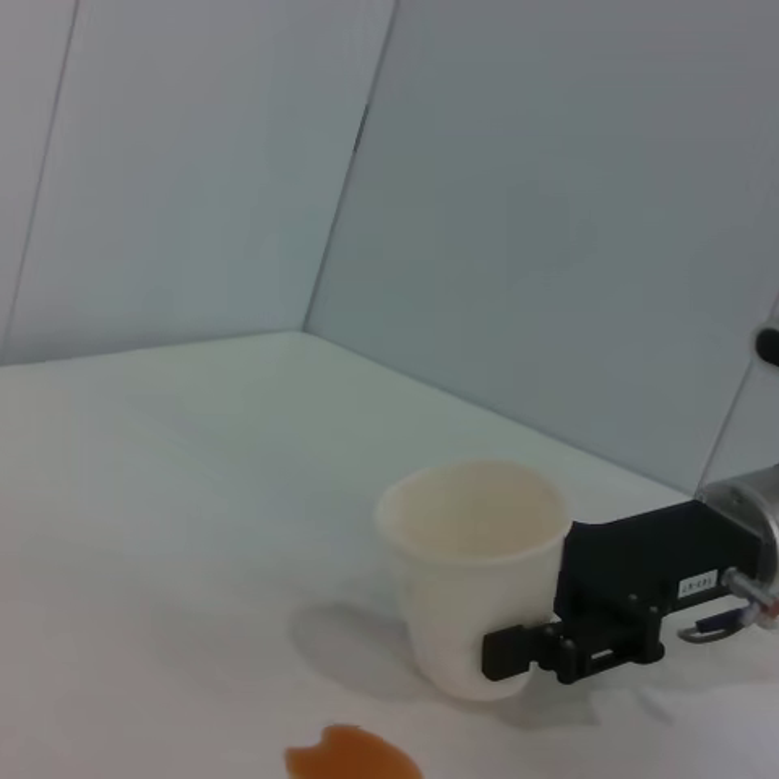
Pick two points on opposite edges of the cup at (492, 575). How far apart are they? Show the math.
Physical size ≈ 7.1 cm
Endpoints: (397, 602), (560, 556)
Size in pixels = sqrt((560 - 397)^2 + (602 - 556)^2) = 169 px
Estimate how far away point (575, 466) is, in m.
0.83
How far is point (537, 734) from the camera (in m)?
0.41
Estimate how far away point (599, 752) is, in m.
0.41
